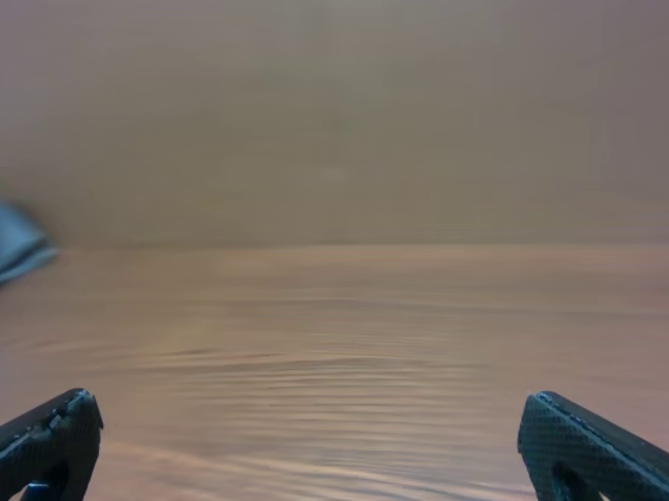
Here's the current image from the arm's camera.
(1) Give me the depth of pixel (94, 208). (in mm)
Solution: Approximately 689 mm
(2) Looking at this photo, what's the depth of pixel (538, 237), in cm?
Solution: Approximately 59.7 cm
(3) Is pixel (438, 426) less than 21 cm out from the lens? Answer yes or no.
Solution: No
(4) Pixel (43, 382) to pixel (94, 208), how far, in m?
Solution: Approximately 0.349 m
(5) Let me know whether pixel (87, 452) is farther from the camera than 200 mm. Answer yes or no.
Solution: No
